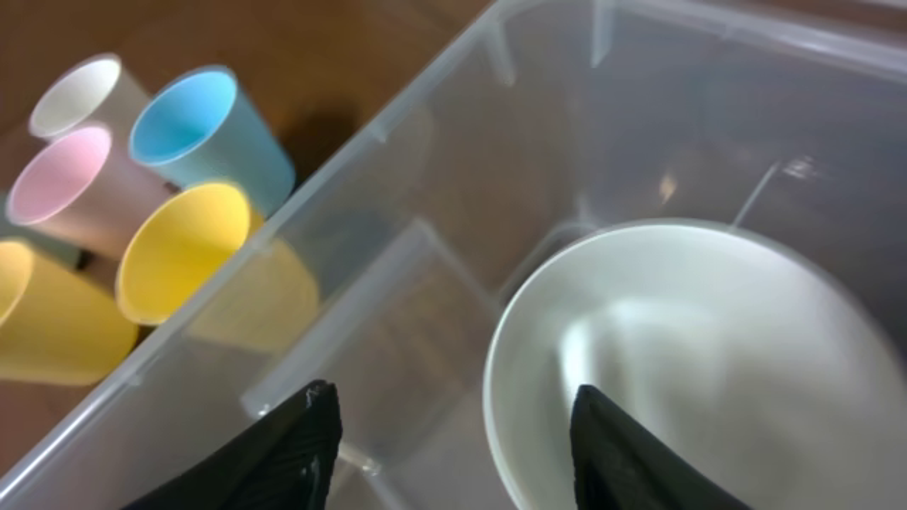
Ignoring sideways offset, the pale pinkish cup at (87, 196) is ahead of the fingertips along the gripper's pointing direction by 0.189 meters.
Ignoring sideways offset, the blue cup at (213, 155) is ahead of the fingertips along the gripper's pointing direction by 0.195 meters.
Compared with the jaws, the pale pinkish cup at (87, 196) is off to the left.
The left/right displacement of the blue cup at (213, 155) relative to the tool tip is 0.140 meters left.
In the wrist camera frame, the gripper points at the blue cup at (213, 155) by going up.
